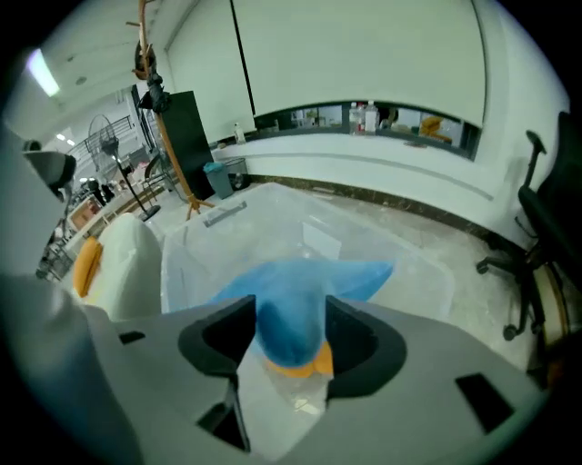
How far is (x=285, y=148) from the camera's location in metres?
0.92

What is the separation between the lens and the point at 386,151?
0.59m

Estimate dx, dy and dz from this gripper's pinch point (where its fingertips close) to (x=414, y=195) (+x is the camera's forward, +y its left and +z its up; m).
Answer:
(0.513, -0.725, 0.253)

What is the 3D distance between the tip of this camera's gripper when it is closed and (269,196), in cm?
44.5

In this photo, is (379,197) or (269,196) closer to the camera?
(269,196)

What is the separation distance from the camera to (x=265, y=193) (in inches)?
19.73

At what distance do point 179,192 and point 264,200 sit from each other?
1.32 metres

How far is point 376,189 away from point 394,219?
0.21 metres

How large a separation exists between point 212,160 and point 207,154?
7.3cm

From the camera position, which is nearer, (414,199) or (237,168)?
(414,199)

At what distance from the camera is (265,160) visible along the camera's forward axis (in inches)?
42.98

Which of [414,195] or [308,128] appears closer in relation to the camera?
[414,195]

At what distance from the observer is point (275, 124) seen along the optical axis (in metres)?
1.12

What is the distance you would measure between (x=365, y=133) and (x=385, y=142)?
18.7cm

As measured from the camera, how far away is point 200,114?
4.417 ft

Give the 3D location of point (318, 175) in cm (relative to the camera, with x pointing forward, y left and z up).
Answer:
(92.1, -20.4, 38.7)

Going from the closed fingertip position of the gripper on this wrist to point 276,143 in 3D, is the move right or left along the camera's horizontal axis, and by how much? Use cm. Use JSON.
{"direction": "left", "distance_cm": 9.6}

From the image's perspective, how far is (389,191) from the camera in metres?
0.70

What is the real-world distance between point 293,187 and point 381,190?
0.67 metres

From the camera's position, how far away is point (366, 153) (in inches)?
25.61

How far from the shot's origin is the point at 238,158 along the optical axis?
1.24m

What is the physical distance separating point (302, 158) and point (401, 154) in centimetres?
62.1

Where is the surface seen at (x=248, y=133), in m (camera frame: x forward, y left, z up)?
(1.308, 0.457, 1.074)

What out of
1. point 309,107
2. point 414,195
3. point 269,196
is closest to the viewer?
point 269,196

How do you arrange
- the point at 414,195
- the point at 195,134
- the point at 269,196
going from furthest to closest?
1. the point at 195,134
2. the point at 414,195
3. the point at 269,196

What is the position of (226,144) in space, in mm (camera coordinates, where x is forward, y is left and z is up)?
(1561, 839, 1141)
